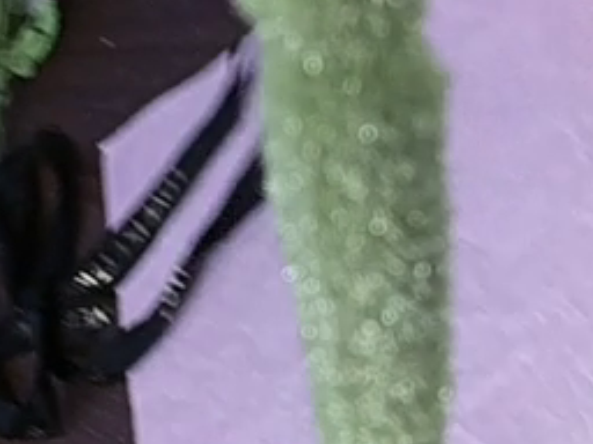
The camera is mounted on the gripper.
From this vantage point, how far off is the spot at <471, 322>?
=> 27.9 centimetres
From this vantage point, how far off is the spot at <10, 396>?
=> 47.9 centimetres
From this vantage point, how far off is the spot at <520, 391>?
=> 26.2 centimetres
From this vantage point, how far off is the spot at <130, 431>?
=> 39.9 centimetres
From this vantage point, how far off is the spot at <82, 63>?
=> 49.4 centimetres
